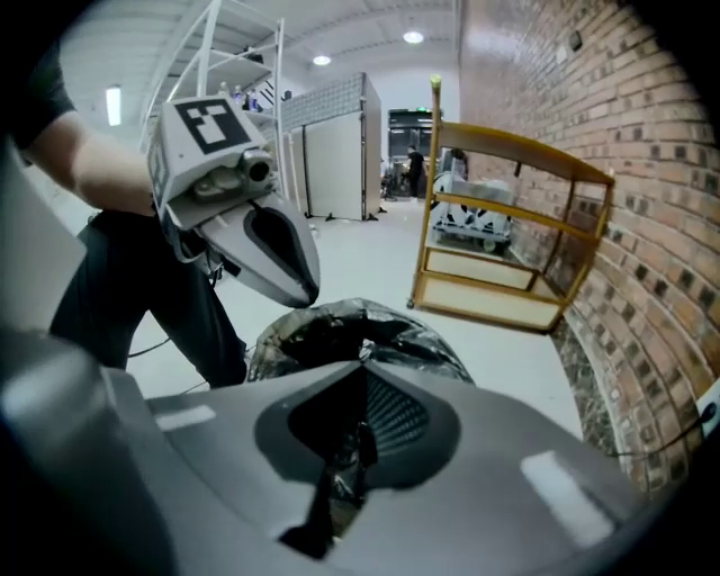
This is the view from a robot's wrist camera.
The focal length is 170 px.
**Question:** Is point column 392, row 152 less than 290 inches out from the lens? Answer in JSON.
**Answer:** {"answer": true}

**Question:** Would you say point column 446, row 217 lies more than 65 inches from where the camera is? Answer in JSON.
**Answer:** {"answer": false}

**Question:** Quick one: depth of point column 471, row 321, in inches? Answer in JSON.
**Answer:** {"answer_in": 25.0}

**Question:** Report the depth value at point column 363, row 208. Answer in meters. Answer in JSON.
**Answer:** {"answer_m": 2.040}

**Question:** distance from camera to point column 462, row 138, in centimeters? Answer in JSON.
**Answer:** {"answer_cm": 41.5}

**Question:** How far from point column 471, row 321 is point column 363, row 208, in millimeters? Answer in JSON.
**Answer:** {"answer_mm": 1827}

